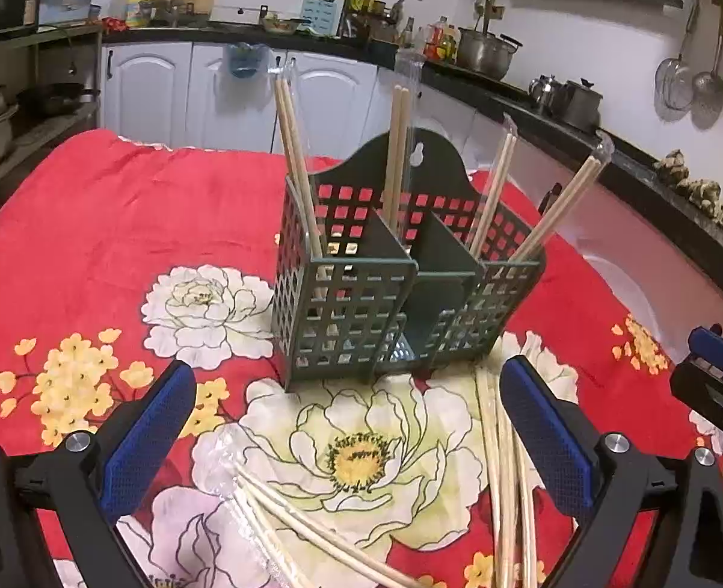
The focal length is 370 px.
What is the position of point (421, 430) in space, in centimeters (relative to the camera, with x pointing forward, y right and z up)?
(23.6, 4.1, -9.2)

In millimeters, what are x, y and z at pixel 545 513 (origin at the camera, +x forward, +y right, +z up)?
(201, 128, -154)

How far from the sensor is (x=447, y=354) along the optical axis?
284 mm

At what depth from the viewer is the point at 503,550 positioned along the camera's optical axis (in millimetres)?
174

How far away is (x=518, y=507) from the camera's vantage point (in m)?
0.20

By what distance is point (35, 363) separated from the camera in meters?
0.18

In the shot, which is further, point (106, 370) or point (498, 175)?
point (498, 175)

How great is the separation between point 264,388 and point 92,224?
0.832 ft

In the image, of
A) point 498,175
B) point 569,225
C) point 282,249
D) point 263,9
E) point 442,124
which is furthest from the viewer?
point 263,9

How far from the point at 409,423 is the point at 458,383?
0.06m

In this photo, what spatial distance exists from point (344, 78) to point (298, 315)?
154.7cm

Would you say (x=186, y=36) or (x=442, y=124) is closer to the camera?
(x=442, y=124)

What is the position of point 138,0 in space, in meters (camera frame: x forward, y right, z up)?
(1.198, -1.153, 1.505)

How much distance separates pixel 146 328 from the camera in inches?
9.36

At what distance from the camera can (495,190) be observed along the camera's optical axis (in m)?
0.28

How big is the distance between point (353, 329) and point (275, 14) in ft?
6.73

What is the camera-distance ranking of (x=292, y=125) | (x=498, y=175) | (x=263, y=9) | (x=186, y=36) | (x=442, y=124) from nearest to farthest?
(x=292, y=125) < (x=498, y=175) < (x=442, y=124) < (x=186, y=36) < (x=263, y=9)

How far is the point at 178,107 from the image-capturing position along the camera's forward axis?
51.87 inches

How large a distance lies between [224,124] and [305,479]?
5.295 ft

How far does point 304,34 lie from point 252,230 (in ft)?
5.78

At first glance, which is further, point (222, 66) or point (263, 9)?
point (263, 9)

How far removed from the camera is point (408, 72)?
0.20 meters

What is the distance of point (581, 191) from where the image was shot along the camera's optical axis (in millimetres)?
215
